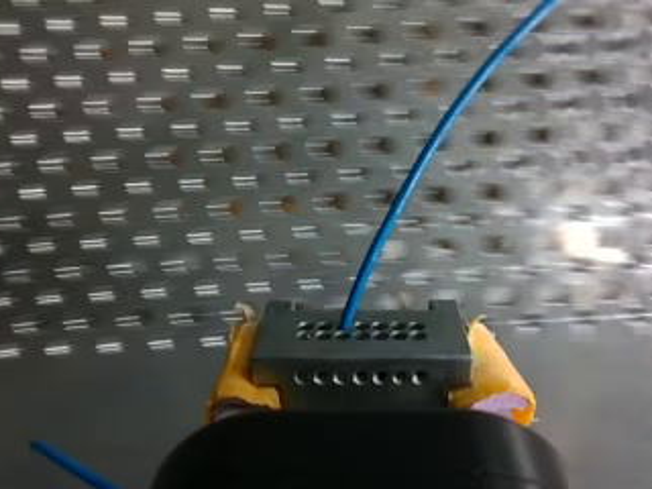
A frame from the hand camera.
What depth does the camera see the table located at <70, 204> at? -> 23.5 cm
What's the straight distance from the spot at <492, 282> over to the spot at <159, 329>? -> 12.7 cm
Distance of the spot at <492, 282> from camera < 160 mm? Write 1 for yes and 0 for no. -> 0
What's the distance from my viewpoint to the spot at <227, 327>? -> 23.5 cm
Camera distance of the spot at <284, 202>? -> 23.1 cm
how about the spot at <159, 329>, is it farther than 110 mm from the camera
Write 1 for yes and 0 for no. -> 1
